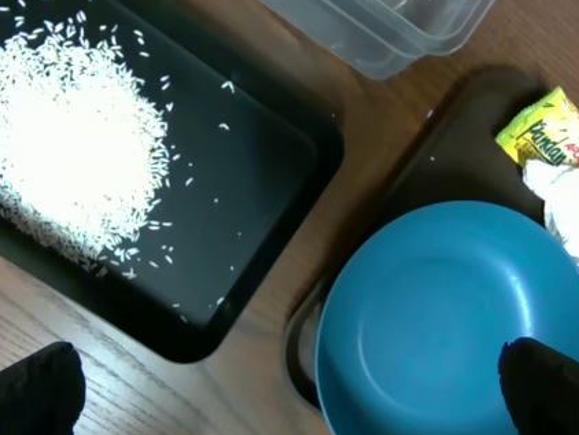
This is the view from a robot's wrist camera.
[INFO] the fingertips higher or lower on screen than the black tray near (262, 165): lower
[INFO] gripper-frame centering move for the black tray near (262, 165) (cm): left: 2; down: 4
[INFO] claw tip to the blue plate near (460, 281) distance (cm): 28
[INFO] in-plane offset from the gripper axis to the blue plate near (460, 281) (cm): right: 13; down: 13
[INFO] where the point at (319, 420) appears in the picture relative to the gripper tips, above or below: below
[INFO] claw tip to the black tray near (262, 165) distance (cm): 24
